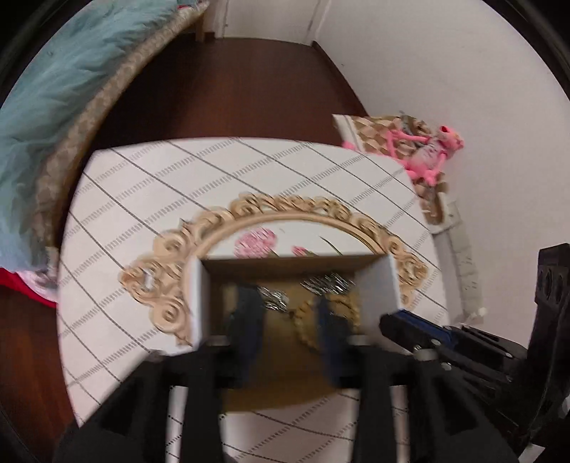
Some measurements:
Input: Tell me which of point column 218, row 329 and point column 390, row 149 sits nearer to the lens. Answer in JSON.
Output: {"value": "point column 218, row 329"}
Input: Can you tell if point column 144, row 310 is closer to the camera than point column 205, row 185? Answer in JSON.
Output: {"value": true}
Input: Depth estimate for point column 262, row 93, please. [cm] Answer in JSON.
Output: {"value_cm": 102.2}
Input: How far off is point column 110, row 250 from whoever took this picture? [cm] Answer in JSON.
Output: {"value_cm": 19.8}
